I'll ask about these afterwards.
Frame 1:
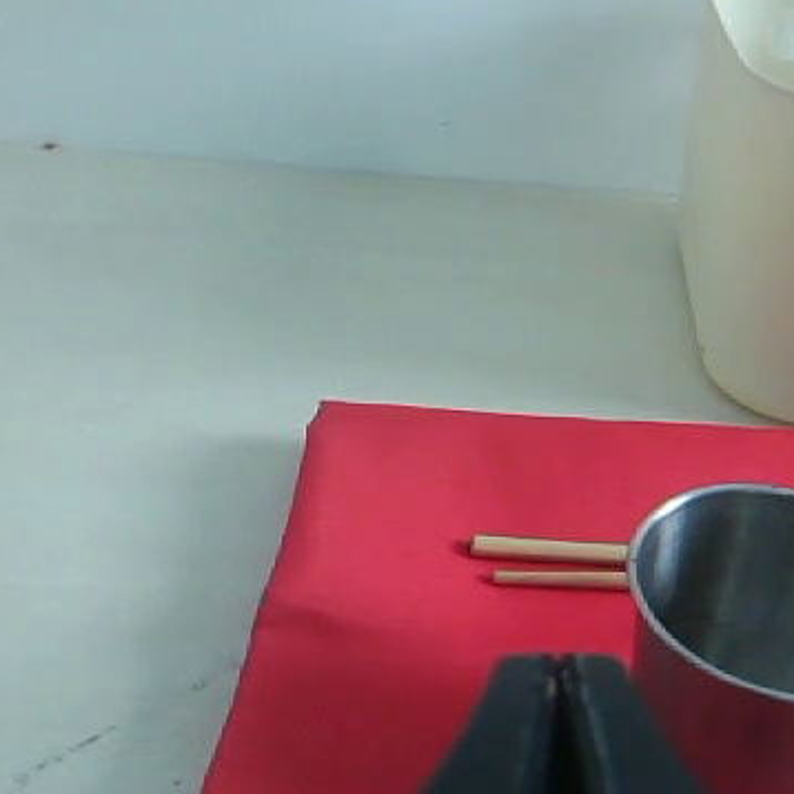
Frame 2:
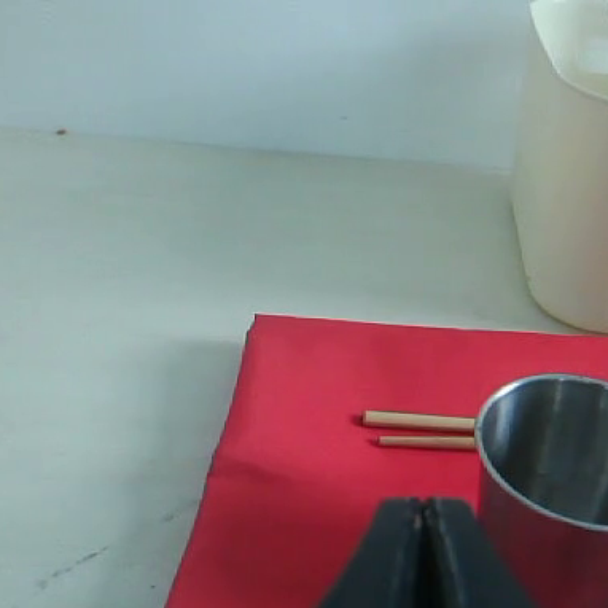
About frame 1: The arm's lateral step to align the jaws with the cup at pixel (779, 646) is 2.5 in right.
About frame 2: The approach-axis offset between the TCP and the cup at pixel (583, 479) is 7.0 in.
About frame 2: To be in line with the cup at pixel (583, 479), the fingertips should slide 2.5 in right.
